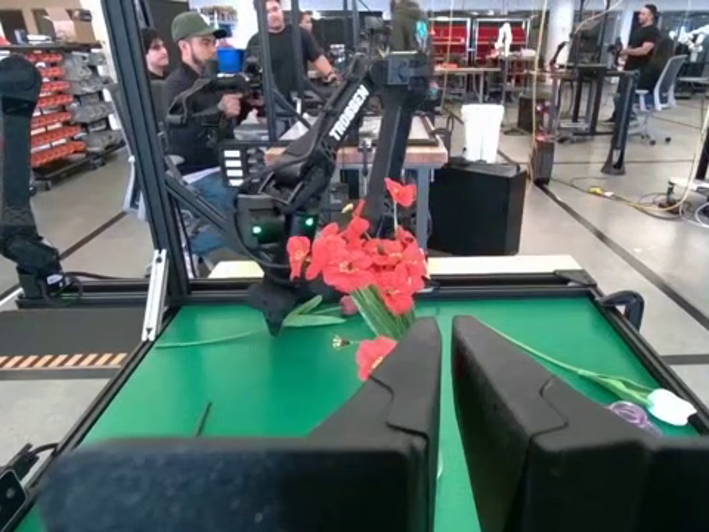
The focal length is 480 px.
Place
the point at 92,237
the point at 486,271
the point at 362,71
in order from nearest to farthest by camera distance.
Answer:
the point at 362,71, the point at 486,271, the point at 92,237

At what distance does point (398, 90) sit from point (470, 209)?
2266mm

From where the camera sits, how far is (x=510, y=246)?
9.499 ft

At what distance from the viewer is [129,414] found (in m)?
0.621

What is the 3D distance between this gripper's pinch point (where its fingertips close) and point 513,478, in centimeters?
4.4

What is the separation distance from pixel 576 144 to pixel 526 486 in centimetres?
608.3

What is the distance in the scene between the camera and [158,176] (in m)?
0.780

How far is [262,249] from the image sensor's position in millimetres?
669

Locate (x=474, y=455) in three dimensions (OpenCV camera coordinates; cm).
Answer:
(2.2, 3.4, 8.5)

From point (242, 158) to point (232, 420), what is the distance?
1.852 meters

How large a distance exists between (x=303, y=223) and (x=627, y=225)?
343.1 centimetres

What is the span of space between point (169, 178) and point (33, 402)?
1.587m

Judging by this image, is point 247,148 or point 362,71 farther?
point 247,148

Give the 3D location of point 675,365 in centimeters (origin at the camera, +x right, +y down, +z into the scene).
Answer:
(136.4, 42.4, 190.2)

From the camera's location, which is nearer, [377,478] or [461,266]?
[377,478]

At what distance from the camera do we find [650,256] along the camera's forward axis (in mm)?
2887

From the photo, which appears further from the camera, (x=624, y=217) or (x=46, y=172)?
(x=46, y=172)

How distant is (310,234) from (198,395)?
0.262m

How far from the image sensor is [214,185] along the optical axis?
2397mm

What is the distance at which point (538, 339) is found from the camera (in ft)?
2.365

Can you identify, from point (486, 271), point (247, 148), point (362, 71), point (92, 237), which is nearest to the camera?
point (362, 71)

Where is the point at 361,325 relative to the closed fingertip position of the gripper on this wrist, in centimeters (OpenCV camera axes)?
(-0.7, 8.1, 68.3)

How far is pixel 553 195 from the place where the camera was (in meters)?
4.087

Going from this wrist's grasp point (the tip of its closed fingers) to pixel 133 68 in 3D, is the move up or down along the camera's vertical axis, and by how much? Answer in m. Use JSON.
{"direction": "up", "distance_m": 0.299}

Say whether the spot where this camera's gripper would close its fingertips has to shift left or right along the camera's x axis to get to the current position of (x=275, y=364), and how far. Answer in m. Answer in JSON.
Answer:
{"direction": "left", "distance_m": 0.133}

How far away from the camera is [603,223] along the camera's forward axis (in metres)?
3.420

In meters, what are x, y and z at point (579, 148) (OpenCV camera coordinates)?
(2.597, -1.354, 5.255)
